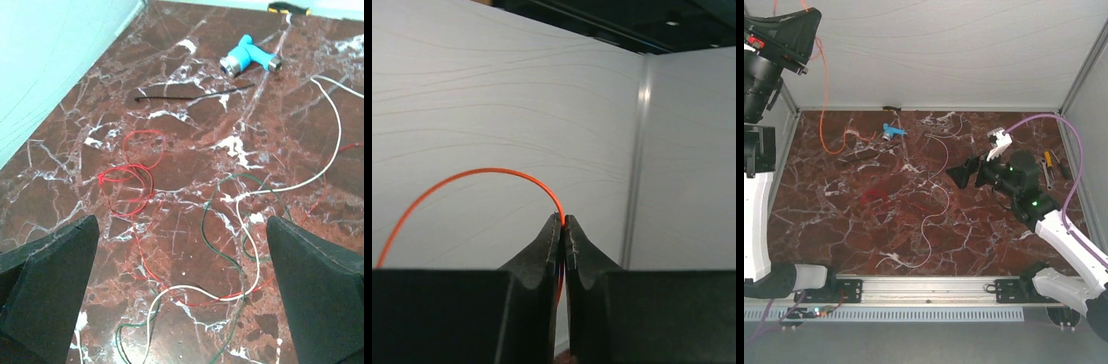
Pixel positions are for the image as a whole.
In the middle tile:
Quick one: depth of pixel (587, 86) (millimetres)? Depth: 755 mm.
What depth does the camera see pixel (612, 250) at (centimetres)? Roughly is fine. 102 cm or so.
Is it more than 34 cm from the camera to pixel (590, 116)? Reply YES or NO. YES
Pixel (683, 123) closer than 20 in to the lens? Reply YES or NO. NO
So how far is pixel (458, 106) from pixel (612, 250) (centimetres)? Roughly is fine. The distance is about 71 cm.
